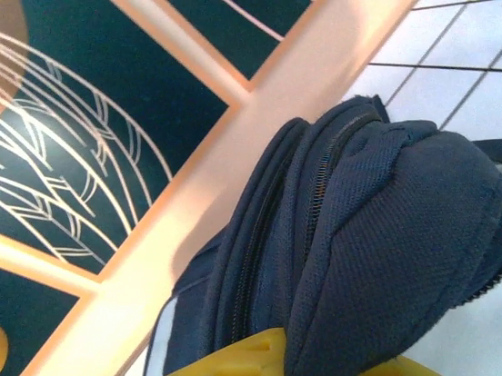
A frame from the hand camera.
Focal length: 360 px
**on the wrist cam picture how far up or down is the bag at (373,224) from where the fingers aim
In centimeters, please.**
4.1 up

**The bag at (373,224): left or right of the hand?**
right

